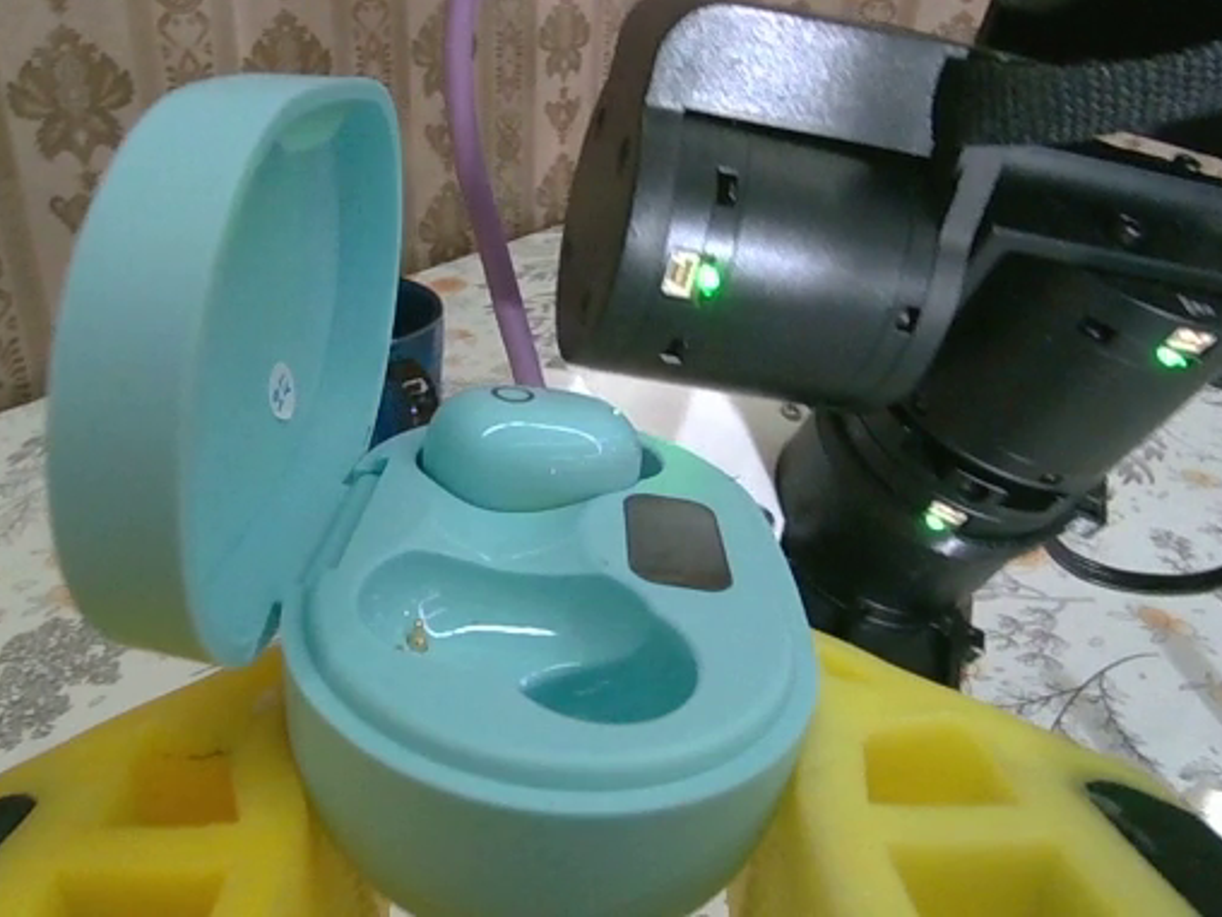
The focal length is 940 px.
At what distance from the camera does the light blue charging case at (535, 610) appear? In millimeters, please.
That's 73 mm.
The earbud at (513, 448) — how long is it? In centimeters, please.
Estimated 2.1 cm.
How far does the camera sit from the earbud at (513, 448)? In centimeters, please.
I'd estimate 8.4 cm.
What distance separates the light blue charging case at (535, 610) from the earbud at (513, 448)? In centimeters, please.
That's roughly 1.6 cm.
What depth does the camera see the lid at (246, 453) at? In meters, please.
Roughly 0.073 m.
